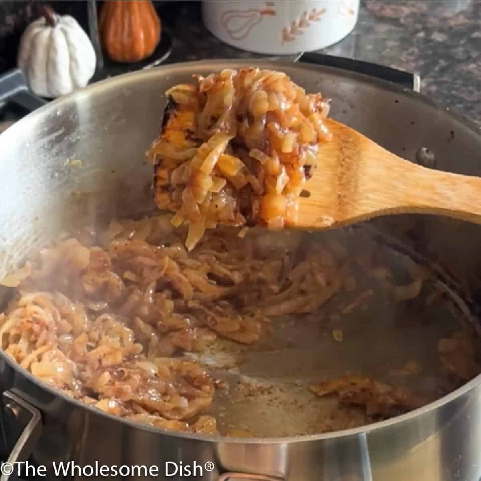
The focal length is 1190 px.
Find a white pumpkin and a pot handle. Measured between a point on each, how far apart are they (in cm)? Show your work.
White pumpkin: at (55, 55), depth ≈ 103.7 cm
Pot handle: at (364, 69), depth ≈ 99.8 cm
Offset in the image plane ≈ 26.5 cm
Depth offset = 103.7 - 99.8 = 3.9 cm
Distance = sqrt(offset in the image plane^2 + depth offset^2) = sqrt(26.5^2 + 3.9^2) = 26.8 cm
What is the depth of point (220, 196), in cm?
87.8
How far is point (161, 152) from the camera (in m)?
0.881
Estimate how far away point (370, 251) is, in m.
1.057
